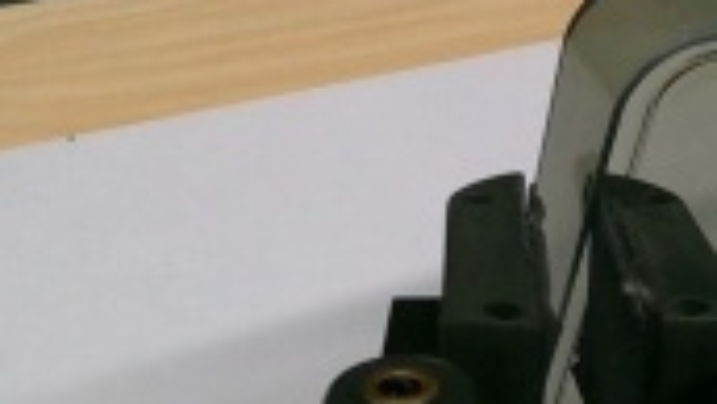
Prompt: What is the depth value of the point at (414, 10) in centimeters? Tell me briefly.
Response: Approximately 38.7 centimeters.

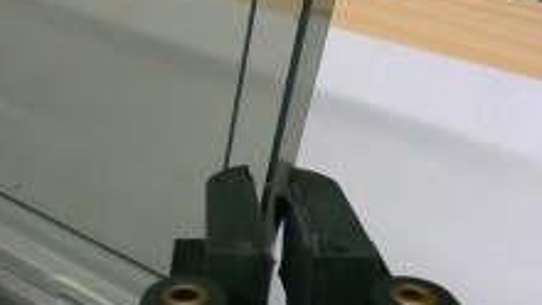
Prompt: What is the depth value of the point at (454, 134) in centimeters? Tell me briefly.
Response: Approximately 22.0 centimeters.

